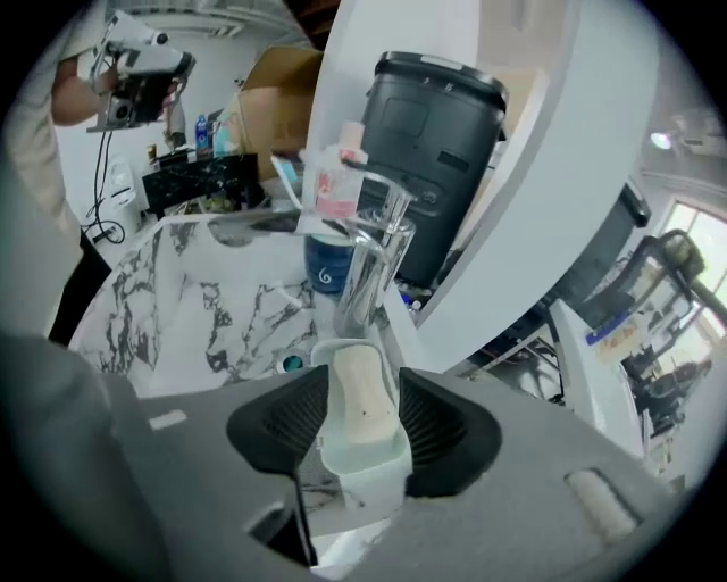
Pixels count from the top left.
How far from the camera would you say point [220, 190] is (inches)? 22.4 inches
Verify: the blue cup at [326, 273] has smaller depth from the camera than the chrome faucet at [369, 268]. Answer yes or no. no
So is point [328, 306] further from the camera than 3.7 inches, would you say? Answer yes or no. yes
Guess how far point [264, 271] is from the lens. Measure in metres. 0.357 metres
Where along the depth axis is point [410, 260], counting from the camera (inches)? 30.6 inches
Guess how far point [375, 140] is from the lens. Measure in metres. 0.536 metres
